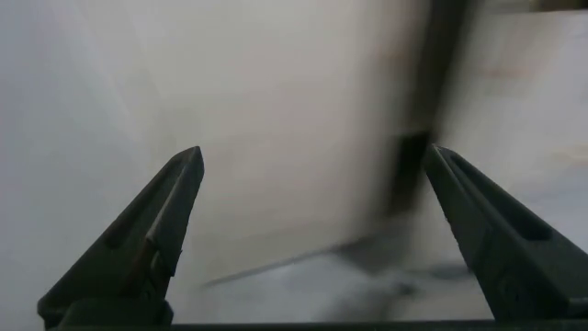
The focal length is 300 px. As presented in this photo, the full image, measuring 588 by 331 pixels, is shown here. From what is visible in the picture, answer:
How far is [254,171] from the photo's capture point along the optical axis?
1.753 ft

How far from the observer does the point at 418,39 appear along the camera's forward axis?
0.437 metres

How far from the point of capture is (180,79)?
15.74 inches

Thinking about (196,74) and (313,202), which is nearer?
(196,74)

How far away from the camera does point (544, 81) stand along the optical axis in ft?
1.654

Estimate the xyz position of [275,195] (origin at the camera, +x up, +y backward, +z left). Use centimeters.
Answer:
(-5.2, -58.2, 3.3)

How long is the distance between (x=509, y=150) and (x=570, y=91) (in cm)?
13.7

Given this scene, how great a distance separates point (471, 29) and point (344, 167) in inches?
11.72

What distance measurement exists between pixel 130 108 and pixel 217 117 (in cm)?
11.8

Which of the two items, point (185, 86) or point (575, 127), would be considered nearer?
point (185, 86)

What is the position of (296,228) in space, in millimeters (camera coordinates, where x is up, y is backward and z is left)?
(-135, -677, -9)

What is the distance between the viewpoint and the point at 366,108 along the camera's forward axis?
0.503m

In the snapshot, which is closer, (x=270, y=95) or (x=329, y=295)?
(x=270, y=95)

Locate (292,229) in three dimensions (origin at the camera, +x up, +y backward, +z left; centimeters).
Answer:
(-13.7, -67.6, -0.1)

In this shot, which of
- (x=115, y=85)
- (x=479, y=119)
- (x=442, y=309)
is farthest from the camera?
(x=442, y=309)

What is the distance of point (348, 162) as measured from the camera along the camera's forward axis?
578mm

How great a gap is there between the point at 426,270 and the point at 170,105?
0.753 metres

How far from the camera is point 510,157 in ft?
2.023

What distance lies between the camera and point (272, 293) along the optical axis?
2.497 ft

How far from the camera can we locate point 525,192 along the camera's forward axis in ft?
2.425

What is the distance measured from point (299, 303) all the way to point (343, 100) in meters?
0.520

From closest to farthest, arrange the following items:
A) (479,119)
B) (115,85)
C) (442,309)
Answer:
(115,85) < (479,119) < (442,309)

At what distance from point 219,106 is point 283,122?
10.4 cm
